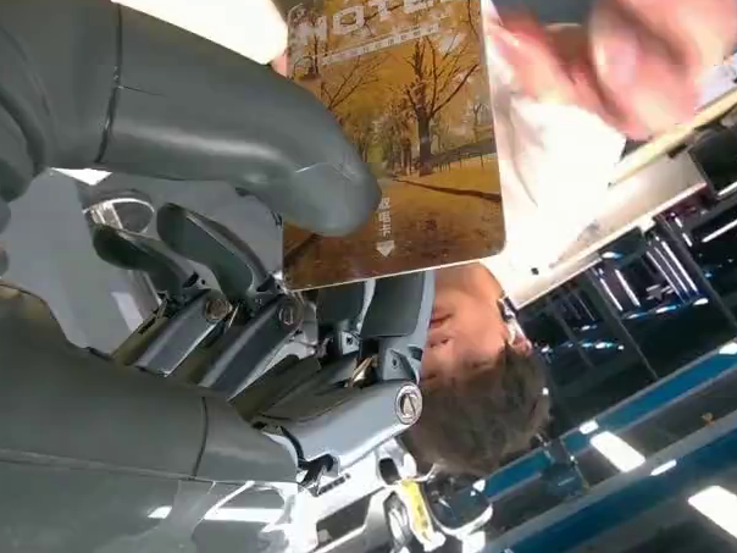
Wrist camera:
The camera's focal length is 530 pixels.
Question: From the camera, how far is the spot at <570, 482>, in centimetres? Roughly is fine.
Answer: The spot at <570, 482> sits 400 cm from the camera.

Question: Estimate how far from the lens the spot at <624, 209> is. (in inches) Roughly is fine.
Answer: In camera coordinates, the spot at <624, 209> has a depth of 111 in.

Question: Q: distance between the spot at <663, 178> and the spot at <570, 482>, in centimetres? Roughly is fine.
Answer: The Euclidean distance from the spot at <663, 178> to the spot at <570, 482> measures 243 cm.

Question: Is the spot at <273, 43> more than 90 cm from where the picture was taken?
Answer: no

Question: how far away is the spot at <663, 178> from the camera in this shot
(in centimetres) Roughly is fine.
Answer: Relative to the camera, the spot at <663, 178> sits at a depth of 280 cm.

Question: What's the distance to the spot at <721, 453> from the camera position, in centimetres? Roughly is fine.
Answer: The camera sees the spot at <721, 453> at a depth of 361 cm.

